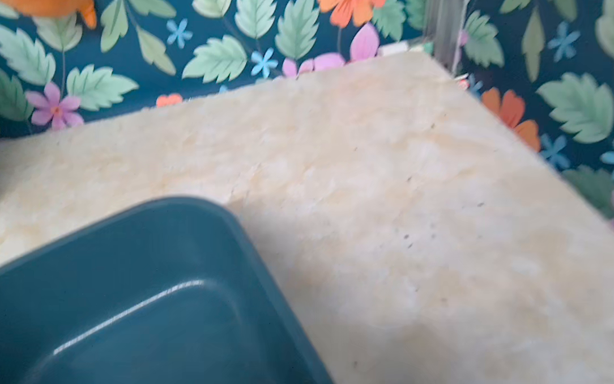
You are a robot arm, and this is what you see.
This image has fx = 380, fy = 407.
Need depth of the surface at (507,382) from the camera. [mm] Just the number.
199
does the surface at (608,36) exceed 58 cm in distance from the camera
no
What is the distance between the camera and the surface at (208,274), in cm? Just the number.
24.2
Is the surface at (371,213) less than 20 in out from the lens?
yes
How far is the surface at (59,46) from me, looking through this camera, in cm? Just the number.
38.6
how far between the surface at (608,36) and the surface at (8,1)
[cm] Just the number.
47.0
